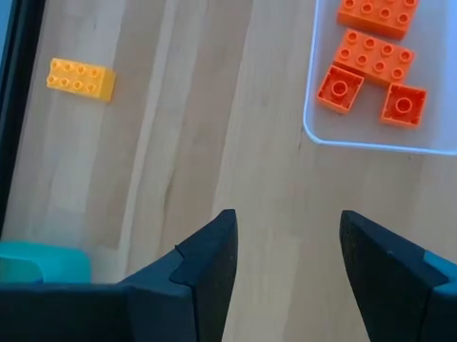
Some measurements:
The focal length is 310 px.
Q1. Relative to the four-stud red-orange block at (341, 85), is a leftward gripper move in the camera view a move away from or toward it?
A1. away from

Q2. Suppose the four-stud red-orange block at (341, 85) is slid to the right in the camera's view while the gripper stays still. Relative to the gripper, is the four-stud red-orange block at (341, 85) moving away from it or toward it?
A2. away from it

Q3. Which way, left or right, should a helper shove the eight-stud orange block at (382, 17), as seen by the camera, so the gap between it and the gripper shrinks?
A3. left

